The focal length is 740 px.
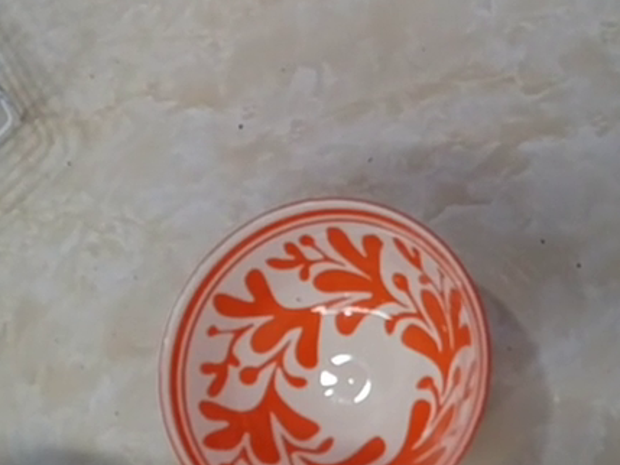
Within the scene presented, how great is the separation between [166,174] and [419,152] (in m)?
0.126

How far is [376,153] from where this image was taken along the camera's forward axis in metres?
0.326

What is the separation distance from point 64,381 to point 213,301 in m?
0.116

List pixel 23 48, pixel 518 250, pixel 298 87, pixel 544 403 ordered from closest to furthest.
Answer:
1. pixel 544 403
2. pixel 518 250
3. pixel 298 87
4. pixel 23 48

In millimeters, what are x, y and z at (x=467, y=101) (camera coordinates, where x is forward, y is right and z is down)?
(320, 70, -58)

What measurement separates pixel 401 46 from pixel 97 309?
19.2cm

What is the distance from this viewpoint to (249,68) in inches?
14.44

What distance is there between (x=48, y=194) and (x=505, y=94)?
0.239m

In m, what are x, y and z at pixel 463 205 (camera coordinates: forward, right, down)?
(0.304, 0.064, -0.011)

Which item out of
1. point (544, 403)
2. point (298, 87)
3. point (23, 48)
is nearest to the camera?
point (544, 403)

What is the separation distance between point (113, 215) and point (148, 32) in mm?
110

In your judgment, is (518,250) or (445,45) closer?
(518,250)

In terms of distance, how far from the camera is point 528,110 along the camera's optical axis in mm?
309

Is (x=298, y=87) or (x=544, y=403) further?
(x=298, y=87)

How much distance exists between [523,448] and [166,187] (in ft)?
0.671

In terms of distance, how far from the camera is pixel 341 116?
1.111 ft

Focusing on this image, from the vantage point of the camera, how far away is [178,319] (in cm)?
26.2

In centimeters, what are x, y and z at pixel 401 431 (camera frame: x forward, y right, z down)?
(26.2, 3.3, 7.2)

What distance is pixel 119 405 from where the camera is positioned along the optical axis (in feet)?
1.065

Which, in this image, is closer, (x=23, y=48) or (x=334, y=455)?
(x=334, y=455)

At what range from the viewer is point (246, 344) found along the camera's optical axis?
0.282 m

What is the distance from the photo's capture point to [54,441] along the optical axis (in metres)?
0.329

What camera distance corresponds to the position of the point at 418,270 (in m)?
0.258
